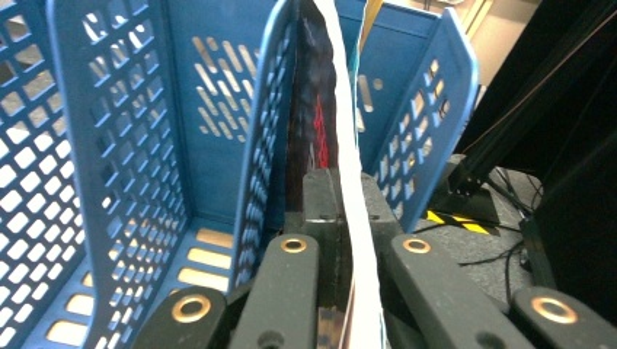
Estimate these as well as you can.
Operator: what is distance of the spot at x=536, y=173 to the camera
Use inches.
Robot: 48.4 inches
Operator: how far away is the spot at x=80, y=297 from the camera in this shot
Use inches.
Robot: 11.4 inches
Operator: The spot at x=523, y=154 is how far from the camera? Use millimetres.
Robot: 1178 millimetres
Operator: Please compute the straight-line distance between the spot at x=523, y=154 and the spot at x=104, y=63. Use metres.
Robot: 1.369 metres
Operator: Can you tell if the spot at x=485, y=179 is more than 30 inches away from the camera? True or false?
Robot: true
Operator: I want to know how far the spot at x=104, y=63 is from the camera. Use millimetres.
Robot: 156 millimetres
